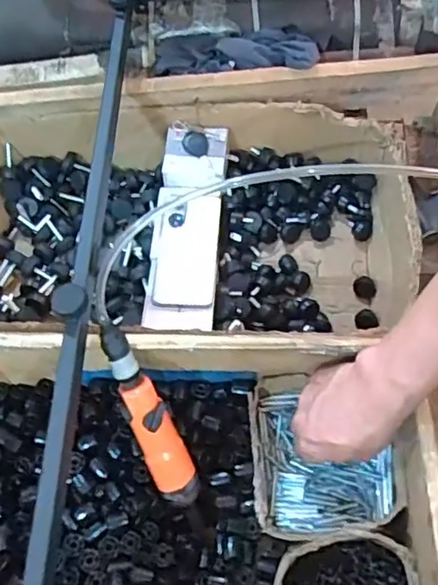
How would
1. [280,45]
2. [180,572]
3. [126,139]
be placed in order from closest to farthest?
[180,572] < [280,45] < [126,139]

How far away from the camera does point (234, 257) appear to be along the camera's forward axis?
2.603ft

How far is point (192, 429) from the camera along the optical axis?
2.230 ft

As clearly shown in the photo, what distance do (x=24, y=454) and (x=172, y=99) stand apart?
1.547 ft

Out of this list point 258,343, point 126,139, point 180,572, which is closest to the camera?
point 258,343

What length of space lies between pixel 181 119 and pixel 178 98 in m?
0.031

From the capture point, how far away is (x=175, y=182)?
0.794m

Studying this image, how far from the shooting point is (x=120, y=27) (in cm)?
75.2

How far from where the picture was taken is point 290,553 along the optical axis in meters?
0.587

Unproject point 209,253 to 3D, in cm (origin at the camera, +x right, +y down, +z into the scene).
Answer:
(-1.2, -5.1, 73.7)

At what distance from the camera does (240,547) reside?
64.8 centimetres

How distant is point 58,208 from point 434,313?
59.4cm

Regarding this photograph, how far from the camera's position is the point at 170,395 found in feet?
2.250

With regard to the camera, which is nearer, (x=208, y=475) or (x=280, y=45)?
(x=208, y=475)

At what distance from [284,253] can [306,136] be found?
0.552 feet

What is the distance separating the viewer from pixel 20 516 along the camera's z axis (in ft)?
2.100

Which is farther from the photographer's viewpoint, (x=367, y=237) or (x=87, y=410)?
(x=367, y=237)

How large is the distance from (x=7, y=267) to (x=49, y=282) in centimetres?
6.7

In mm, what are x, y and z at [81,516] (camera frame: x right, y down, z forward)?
(-144, 231, 656)

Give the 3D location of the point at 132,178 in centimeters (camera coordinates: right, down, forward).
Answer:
(-13.1, -17.3, 87.3)

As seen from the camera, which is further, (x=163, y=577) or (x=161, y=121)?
(x=161, y=121)

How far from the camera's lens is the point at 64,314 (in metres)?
0.535

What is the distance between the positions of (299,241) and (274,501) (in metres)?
0.337
